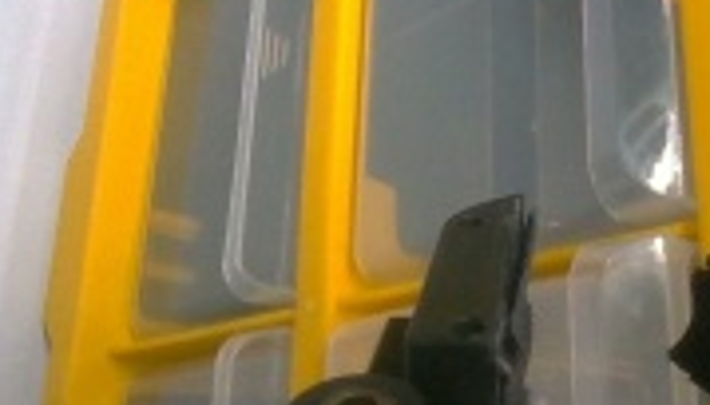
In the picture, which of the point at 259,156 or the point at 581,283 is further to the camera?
the point at 259,156

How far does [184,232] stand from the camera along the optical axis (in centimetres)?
24.6

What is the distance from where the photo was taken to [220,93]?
25.1 centimetres

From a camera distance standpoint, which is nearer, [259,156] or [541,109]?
[541,109]

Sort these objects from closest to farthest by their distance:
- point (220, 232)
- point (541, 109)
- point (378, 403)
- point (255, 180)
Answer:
point (378, 403) → point (541, 109) → point (255, 180) → point (220, 232)

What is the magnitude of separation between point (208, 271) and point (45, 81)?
3.64 inches

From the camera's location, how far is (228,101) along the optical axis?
0.809 feet

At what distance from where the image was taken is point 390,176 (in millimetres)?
182

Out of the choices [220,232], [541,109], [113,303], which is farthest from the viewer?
[113,303]

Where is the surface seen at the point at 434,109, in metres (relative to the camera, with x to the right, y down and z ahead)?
(0.017, -0.019, 0.178)

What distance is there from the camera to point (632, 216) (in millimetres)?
125

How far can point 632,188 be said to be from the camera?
0.407ft

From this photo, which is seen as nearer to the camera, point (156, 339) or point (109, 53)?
point (156, 339)

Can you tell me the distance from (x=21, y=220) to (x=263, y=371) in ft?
0.374

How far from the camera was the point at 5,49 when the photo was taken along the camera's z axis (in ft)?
0.914

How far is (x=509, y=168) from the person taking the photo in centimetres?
15.7

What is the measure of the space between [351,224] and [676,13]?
84 millimetres

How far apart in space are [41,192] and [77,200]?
14 millimetres

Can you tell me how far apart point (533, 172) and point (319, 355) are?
0.058m

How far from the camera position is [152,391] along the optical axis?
0.239 m

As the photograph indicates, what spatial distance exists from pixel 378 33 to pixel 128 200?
0.101 m

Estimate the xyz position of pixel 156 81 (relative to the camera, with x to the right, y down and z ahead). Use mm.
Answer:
(-57, -36, 277)

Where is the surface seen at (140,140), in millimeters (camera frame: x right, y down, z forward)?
(-60, -18, 269)
